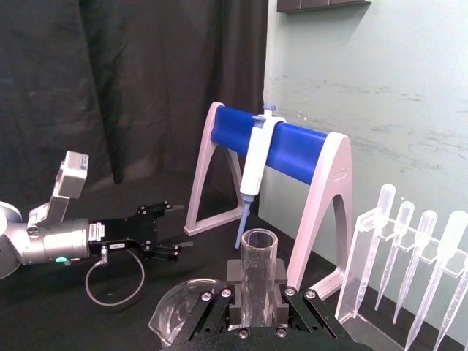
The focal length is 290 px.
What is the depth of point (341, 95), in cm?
75.9
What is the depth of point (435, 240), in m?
0.309
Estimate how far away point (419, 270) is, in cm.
71.7
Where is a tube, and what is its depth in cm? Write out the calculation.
Pixel: (259, 241)
Edges: (241, 277), (274, 278)
Apparent span = √((274 - 241)² + (278 - 277)²) = 33 px
Real span ≈ 1.6 cm
Depth = focal length × real span / apparent span = 290 × 1.6 / 33 = 14.1 cm
